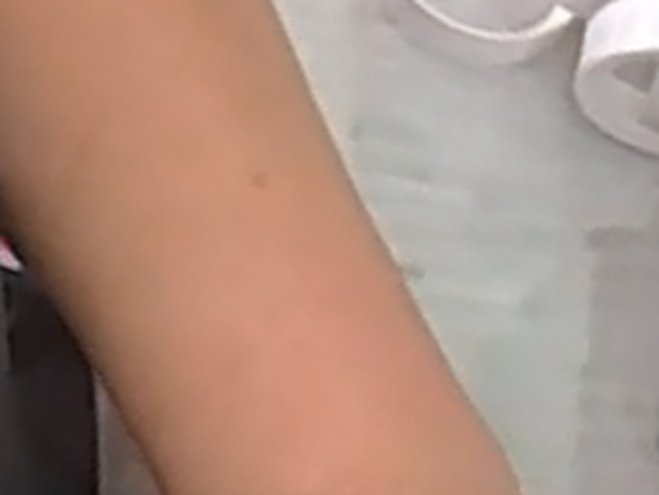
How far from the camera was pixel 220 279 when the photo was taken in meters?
0.310

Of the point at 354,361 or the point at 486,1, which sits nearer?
the point at 354,361

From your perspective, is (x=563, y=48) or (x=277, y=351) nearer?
(x=277, y=351)

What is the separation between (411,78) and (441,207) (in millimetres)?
32

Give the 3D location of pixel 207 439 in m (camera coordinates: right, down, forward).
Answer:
(-0.020, 0.032, 0.299)

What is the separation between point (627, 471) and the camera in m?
0.401

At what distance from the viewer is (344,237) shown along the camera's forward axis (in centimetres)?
32.3

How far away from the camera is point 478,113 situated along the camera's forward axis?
42.4 cm

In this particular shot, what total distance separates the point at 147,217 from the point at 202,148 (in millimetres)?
17

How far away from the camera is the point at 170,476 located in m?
0.304

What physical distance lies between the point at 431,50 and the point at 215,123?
11.3cm

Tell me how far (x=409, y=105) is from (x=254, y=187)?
10.9 cm

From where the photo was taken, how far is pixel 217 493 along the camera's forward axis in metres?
0.296

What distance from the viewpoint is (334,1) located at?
42.8 cm

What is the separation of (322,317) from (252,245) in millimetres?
18

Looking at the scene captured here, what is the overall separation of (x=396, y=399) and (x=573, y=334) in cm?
11.3

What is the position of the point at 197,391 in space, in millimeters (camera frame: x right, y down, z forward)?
(-22, 24, 303)

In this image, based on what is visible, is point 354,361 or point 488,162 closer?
point 354,361

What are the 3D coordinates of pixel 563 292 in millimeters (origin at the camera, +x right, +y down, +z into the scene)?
(53, 10, 413)

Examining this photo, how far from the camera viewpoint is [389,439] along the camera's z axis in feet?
0.982

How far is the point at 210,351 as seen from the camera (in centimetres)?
30.4
